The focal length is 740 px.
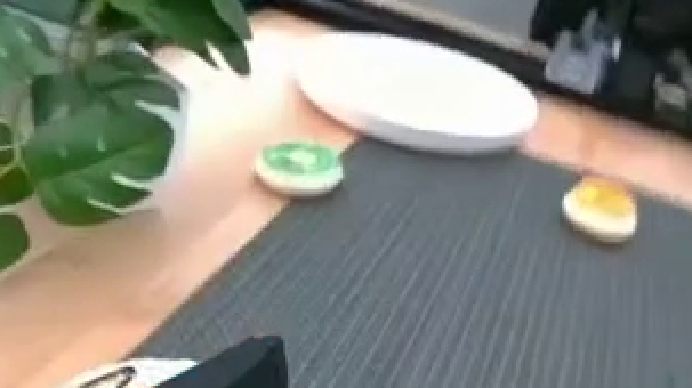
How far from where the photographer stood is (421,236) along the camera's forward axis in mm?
423

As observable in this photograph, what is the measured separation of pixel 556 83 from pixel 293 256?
1.351 ft

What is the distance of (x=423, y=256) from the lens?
1.324 feet

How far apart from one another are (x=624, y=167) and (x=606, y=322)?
228 mm

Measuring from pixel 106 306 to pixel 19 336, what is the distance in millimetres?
35

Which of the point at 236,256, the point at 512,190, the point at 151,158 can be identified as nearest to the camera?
the point at 151,158

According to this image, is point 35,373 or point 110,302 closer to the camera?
point 35,373

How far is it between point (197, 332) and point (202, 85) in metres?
0.270

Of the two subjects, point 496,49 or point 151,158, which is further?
point 496,49

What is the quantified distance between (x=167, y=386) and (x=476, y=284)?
31.3cm

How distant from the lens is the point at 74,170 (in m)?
0.297

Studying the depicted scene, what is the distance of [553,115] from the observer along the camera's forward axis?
2.116 feet

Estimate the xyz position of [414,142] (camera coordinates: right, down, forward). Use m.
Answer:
(0.049, -0.036, 0.517)

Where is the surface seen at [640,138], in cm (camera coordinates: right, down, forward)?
(26.7, -5.2, 64.0)

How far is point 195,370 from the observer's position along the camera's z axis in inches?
3.74

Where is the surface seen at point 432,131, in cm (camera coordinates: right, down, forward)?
(6.1, -4.3, 51.2)

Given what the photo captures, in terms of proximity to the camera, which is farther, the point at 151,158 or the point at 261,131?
the point at 261,131

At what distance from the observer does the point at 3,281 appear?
332mm

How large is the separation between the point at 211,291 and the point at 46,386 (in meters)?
0.083

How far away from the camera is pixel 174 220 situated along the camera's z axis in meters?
0.397

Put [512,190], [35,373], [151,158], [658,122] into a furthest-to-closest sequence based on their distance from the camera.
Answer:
1. [658,122]
2. [512,190]
3. [151,158]
4. [35,373]

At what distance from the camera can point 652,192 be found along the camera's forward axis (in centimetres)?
53.7

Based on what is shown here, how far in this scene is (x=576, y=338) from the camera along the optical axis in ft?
1.175
